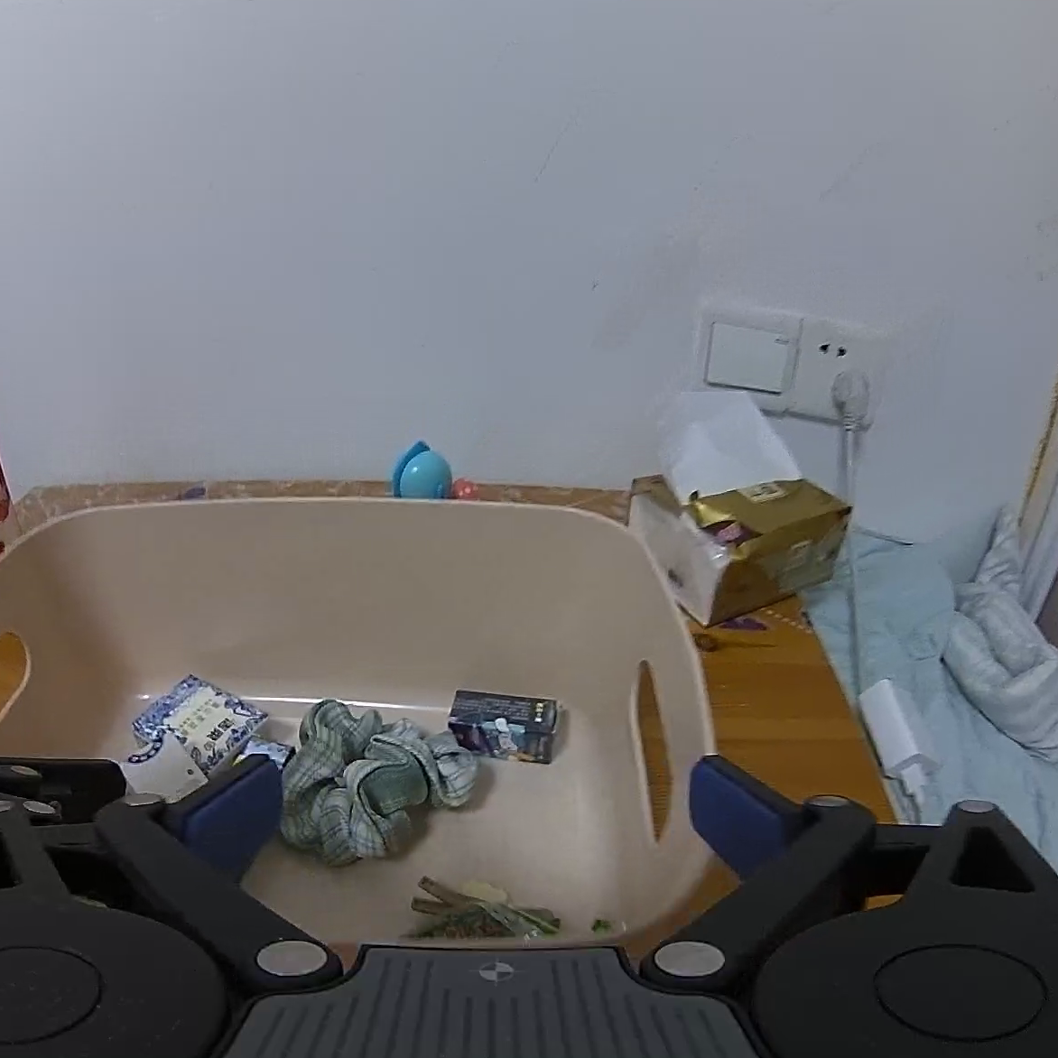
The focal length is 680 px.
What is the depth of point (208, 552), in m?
0.303
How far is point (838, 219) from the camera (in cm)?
42.5
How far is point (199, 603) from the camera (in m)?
0.318
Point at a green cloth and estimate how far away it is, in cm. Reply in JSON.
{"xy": [353, 776], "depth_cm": 25.9}
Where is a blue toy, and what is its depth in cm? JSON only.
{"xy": [422, 475], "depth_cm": 47.0}
